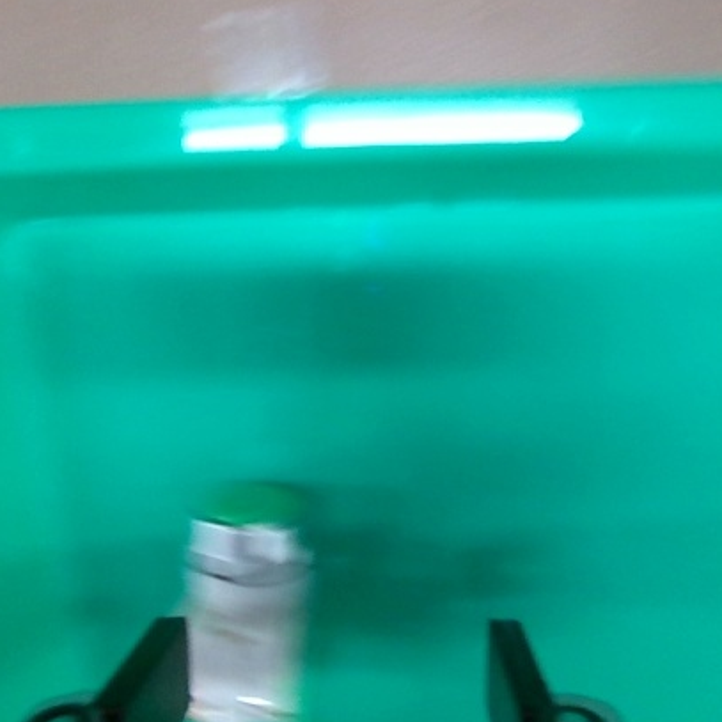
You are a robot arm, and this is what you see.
Tell me if the tool tip is pointed at the green button seen at (247, 621) with no more than 1 centimetre of miss. no
You're trying to reach the green tray seen at (520, 149). Move left or right? right
How much approach distance remains between the fingertips and the green button seen at (247, 621) (centimetres)? Just the number. 2.6
gripper cam: up or down to line up with the green tray seen at (520, 149)? up
